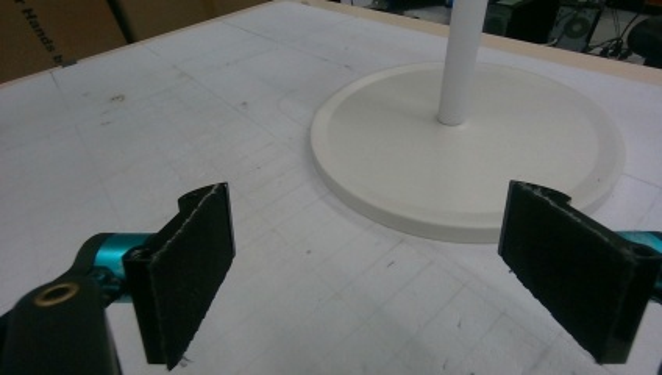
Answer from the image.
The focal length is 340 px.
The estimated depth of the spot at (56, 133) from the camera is 321 millimetres.
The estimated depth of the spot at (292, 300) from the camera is 164 millimetres.
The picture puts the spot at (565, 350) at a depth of 134 millimetres.
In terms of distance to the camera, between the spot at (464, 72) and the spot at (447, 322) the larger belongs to the spot at (464, 72).
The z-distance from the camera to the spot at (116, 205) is 232 millimetres.
